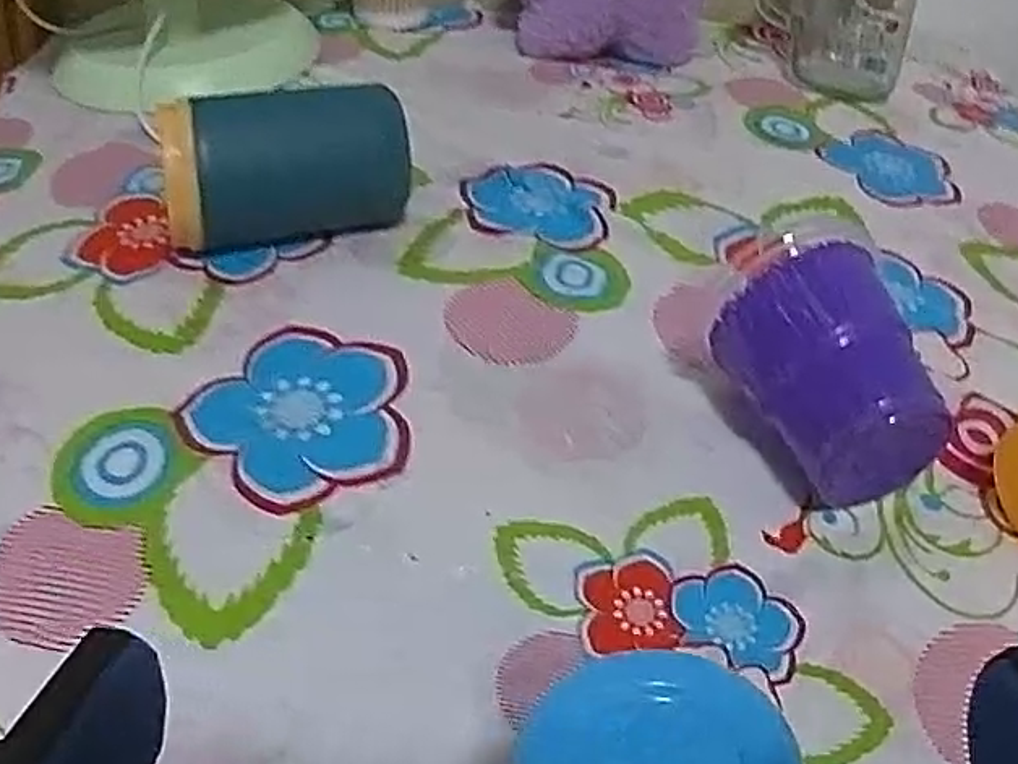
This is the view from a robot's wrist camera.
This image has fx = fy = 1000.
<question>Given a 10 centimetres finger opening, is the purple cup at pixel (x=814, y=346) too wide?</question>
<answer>Nope</answer>
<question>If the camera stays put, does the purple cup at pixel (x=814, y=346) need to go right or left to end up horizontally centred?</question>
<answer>Left</answer>
